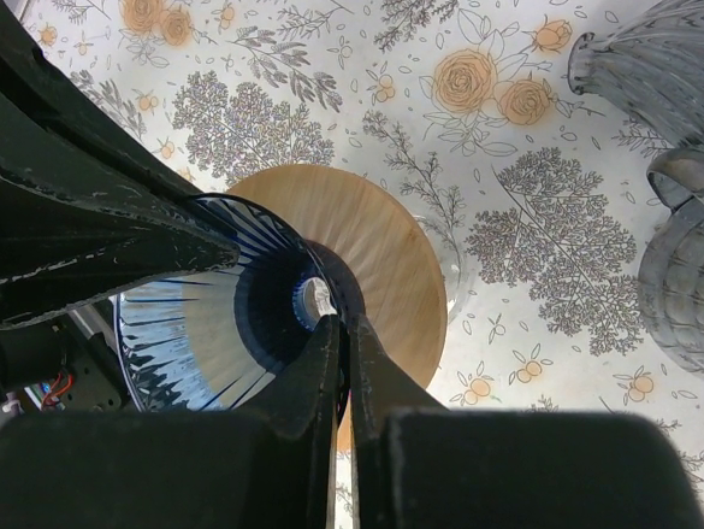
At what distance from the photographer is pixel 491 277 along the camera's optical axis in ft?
0.995

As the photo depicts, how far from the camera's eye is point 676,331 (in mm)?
231

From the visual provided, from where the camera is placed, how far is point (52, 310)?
0.473ft

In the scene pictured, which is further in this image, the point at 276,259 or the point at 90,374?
the point at 90,374

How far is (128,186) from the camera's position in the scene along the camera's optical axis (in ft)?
0.426

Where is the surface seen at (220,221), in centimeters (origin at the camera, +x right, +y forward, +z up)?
(-4.5, 16.0, 1.5)

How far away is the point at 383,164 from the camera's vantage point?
1.062 feet

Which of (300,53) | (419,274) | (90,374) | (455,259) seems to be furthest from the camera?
(90,374)

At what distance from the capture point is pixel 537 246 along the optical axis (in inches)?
11.45

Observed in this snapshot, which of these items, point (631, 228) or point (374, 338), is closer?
point (374, 338)

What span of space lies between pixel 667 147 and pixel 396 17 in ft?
0.599

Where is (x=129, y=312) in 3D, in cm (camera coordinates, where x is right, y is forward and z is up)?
(-8.1, 17.1, -1.8)

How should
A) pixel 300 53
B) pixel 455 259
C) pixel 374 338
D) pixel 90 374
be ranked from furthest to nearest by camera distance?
pixel 90 374, pixel 300 53, pixel 455 259, pixel 374 338

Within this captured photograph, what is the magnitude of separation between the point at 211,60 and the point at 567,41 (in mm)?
257

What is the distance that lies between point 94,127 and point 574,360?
280 millimetres

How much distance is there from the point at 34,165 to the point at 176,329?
0.095 meters

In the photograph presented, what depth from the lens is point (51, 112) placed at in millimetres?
115

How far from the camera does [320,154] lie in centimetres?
34.1

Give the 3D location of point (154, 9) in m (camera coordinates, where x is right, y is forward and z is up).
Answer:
(-0.163, 0.386, 0.210)

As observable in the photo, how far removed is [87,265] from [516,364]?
25.3cm

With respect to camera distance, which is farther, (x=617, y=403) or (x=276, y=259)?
(x=617, y=403)

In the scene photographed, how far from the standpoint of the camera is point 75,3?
1.374 feet

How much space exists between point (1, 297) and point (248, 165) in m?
0.247
